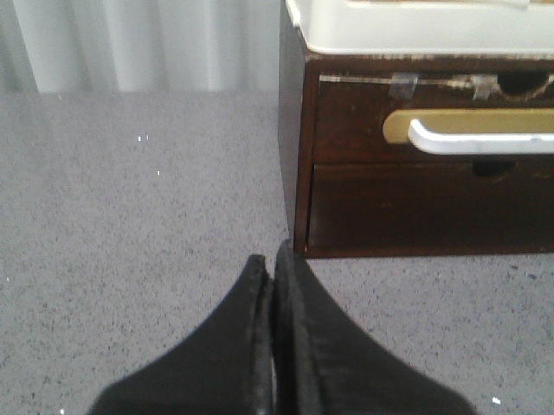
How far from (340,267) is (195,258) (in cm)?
14.6

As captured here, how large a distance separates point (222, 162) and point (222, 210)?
10.3cm

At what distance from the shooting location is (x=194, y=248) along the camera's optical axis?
1.444 feet

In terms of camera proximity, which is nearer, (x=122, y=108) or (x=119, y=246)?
(x=119, y=246)

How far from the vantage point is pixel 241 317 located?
7.9 centimetres

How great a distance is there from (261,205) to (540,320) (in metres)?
0.294

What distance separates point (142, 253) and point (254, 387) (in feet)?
1.321

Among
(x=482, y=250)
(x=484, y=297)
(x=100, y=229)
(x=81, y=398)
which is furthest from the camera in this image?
(x=100, y=229)

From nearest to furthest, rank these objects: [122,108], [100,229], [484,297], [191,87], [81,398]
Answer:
[81,398]
[484,297]
[100,229]
[122,108]
[191,87]

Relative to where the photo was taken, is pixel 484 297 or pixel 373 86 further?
pixel 484 297

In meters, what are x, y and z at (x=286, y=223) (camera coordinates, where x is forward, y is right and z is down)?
(0.475, 0.009, 0.039)

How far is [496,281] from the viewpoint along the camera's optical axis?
1.336ft

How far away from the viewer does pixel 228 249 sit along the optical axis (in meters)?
0.439

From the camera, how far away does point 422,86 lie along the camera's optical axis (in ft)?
1.057

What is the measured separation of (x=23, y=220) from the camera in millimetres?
475

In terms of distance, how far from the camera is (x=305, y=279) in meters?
0.096

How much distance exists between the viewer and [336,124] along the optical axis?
33.8 centimetres

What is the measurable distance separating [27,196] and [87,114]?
0.732 ft

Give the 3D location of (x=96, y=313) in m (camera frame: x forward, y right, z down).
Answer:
(0.374, -0.159, 0.110)

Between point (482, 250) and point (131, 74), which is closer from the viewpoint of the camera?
point (482, 250)

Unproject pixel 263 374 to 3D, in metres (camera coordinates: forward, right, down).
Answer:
(0.066, -0.002, 0.029)

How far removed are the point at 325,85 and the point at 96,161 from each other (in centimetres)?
38.3

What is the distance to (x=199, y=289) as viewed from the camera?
397mm
